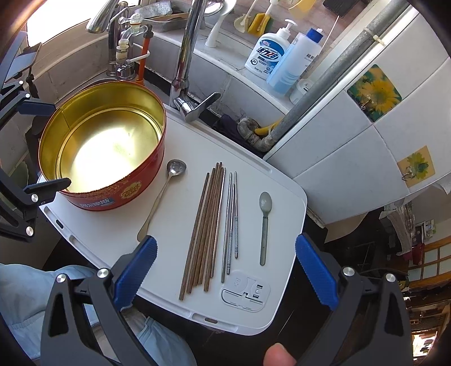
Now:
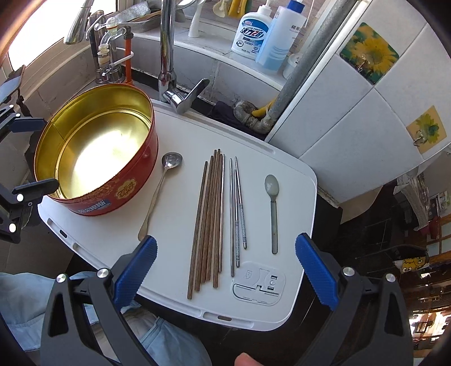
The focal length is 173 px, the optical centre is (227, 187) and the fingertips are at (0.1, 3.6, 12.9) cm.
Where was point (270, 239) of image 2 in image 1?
[259, 251]
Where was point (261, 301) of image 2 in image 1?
[246, 308]
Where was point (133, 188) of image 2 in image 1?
[138, 190]
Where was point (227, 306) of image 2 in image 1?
[215, 310]
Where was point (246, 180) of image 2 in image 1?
[242, 195]
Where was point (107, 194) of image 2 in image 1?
[113, 193]
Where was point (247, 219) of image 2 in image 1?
[240, 231]
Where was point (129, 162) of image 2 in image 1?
[140, 165]
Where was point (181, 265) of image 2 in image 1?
[175, 268]
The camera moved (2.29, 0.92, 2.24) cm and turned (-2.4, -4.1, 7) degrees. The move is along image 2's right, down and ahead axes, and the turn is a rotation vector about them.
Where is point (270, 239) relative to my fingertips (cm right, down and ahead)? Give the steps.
In image 1: (259, 251)
Lens distortion: small
Corrected for the turn = (259, 251) rotated by (2.4, 4.1, -7) degrees = (279, 239)
Disparity in x = 279 - 270 = 9 px, too small to triangulate
Depth by eye ~ 30.5 cm
Right of the camera ~ 8.1 cm
Down from the camera ~ 9.8 cm
Offset = (right, down, depth) - fingertips = (8.1, 9.8, 30.5) - (0.1, 3.6, 12.9) = (8.0, 6.2, 17.6) cm
If I closed now, would that point be between the fingertips? no
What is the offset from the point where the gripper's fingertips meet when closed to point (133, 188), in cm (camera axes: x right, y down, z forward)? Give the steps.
In image 1: (138, 190)
Lens distortion: large, but it mostly cancels out here
Corrected for the turn = (138, 190) rotated by (2.4, 4.1, -7) degrees = (154, 193)
Disparity in x = 154 - 133 = 21 px
Pixels from centre = 154 - 227 = -73 px
Depth = (focal length * move right - pixels from centre * move ahead) / disparity = (173 * 2.29 - (-73) * 2.24) / 21 = (396.17 - (-163.52)) / 21 = 559.69 / 21 = 26.7 cm
Right of the camera ~ -16.2 cm
Down from the camera ~ 0.2 cm
Offset = (right, down, depth) - fingertips = (-16.2, 0.2, 26.7) - (0.1, 3.6, 12.9) = (-16.3, -3.4, 13.8) cm
If I closed now, would that point be between the fingertips? no
